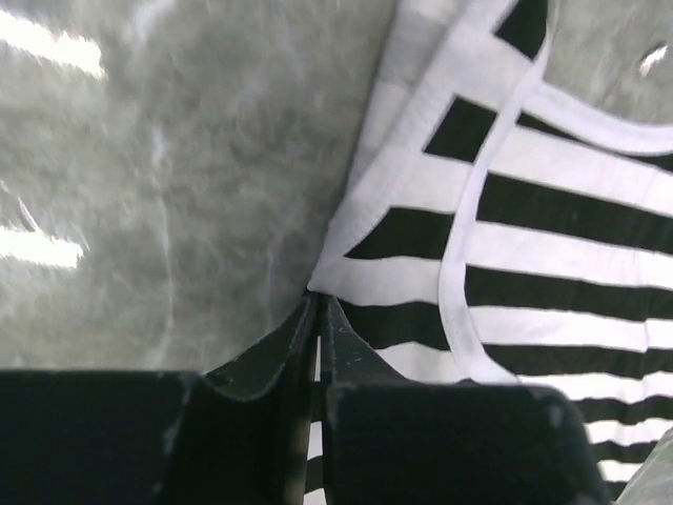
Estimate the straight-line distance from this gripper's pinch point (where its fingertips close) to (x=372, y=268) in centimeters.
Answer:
2.4

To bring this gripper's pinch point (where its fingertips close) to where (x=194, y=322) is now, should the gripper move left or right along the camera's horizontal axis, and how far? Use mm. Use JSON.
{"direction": "left", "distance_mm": 42}

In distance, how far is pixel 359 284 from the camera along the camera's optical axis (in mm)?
155

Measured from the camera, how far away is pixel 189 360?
5.72 inches

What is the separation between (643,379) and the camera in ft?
0.811

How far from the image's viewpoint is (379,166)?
14.0 centimetres

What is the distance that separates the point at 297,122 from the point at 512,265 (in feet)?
0.370

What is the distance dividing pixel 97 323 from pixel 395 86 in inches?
4.81

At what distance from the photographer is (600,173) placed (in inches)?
6.97

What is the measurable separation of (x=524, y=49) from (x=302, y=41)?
7.9cm

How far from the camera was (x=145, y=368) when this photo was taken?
0.461ft

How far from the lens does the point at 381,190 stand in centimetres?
14.4

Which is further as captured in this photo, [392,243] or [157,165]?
[392,243]

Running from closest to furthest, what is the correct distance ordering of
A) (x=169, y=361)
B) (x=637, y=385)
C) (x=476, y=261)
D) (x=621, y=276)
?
1. (x=169, y=361)
2. (x=476, y=261)
3. (x=621, y=276)
4. (x=637, y=385)

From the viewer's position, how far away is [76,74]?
10.5 cm

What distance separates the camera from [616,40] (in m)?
0.158

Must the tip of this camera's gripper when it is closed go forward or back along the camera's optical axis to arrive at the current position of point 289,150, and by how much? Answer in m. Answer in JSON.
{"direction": "back", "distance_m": 0.019}

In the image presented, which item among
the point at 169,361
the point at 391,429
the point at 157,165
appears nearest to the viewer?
the point at 391,429

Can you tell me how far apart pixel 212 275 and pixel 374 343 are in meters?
0.070

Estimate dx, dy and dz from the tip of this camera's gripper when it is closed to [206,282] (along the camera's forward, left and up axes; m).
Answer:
(-0.012, 0.037, 0.009)

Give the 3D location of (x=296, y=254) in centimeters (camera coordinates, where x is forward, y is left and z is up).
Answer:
(14.4, 1.4, 0.0)

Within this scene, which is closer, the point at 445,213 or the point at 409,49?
the point at 409,49

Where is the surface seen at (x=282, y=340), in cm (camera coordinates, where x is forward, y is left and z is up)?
(9.9, 1.3, -2.0)

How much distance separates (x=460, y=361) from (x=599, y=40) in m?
0.141

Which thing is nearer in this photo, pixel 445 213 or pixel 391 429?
pixel 391 429

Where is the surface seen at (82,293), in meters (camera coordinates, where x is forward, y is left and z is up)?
(0.125, 0.077, -0.012)
